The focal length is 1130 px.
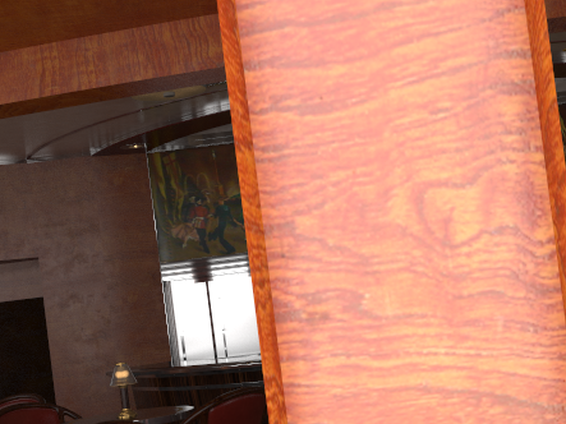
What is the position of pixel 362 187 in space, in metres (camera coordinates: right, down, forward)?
(0.12, -0.04, 1.67)

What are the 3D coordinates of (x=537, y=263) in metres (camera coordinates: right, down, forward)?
(0.37, 0.07, 1.63)

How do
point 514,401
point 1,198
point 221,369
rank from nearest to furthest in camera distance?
point 514,401 → point 221,369 → point 1,198

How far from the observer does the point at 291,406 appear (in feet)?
5.43

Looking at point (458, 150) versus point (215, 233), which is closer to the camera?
point (458, 150)

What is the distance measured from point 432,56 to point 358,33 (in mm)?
114

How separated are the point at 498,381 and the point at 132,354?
11.9 meters

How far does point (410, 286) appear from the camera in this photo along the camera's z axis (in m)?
1.65

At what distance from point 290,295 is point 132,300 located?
38.7 ft

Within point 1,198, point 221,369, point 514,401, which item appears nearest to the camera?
point 514,401

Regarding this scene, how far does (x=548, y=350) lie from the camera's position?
1.62 meters

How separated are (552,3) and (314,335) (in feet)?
9.16

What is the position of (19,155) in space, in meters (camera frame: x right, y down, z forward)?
(-2.99, -0.64, 12.96)

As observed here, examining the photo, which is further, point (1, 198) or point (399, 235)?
point (1, 198)

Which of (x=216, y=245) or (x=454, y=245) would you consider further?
(x=216, y=245)

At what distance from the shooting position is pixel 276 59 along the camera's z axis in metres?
1.69

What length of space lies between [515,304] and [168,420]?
3603mm

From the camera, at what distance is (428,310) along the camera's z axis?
164cm

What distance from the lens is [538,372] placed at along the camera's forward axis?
5.31 feet

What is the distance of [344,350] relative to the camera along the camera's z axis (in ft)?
5.42

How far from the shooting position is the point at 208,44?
426 cm

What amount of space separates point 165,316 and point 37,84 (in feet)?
30.2

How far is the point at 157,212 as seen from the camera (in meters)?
13.6
